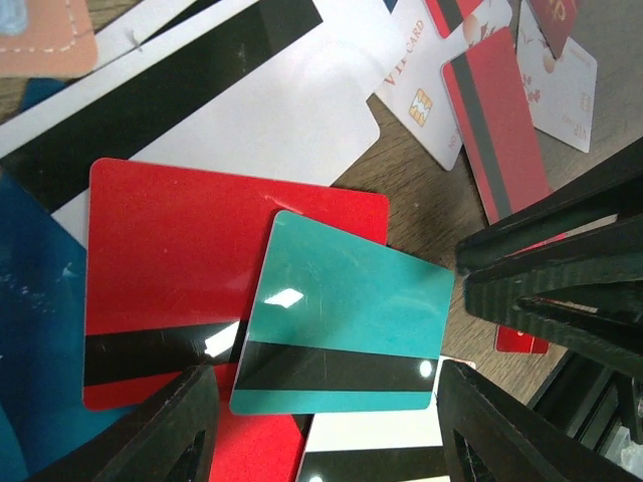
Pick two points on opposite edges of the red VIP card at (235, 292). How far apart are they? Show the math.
Physical span: about 5.3 cm
Endpoints: (232, 384), (240, 176)
Span in pixels = sqrt((240 - 232)^2 + (384 - 176)^2) = 208 px
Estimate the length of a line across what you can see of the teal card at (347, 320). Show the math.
Physical span: about 5.4 cm
Endpoints: (327, 412), (366, 240)
Span in pixels = sqrt((366 - 327)^2 + (412 - 240)^2) = 176 px
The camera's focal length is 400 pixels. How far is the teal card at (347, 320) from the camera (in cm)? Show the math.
Depth = focal length * physical span / span in pixels = 400 * 5.4 / 176 = 12.3 cm
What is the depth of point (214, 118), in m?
0.095
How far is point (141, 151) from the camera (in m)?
0.086
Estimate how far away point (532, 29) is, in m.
0.183
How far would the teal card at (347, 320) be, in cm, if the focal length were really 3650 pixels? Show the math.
Depth = focal length * physical span / span in pixels = 3650 * 5.4 / 176 = 112.0 cm
